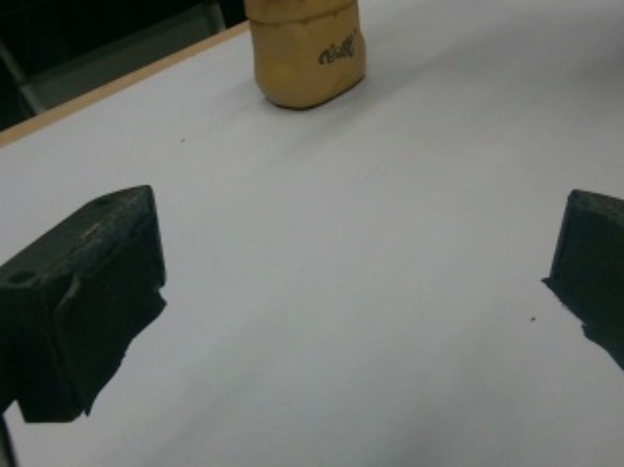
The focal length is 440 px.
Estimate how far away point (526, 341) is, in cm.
15.2
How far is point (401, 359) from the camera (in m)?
0.15
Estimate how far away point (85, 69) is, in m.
1.55
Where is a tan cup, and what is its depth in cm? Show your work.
Pixel: (304, 47)
Edge pixels: (254, 49), (361, 36)
Apparent size = √((361 - 254)² + (49 - 36)²) = 108 px
True size ≈ 7.6 cm
Depth = focal length · true size / apparent size = 440 · 7.6 / 108 = 31.0 cm
